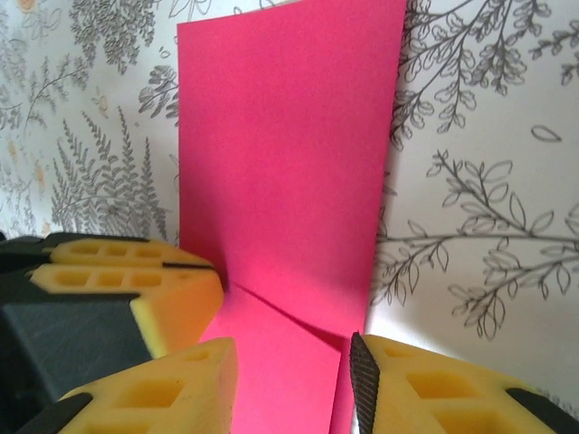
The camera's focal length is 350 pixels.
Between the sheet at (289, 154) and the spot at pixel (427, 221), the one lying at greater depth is the sheet at (289, 154).
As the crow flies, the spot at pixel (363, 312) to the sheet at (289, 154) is 55mm.
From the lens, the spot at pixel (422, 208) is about 93mm away.
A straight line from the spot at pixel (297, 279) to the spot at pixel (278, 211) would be 25mm long.
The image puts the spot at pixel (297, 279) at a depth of 124mm.
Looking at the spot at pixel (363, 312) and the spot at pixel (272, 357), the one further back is the spot at pixel (272, 357).
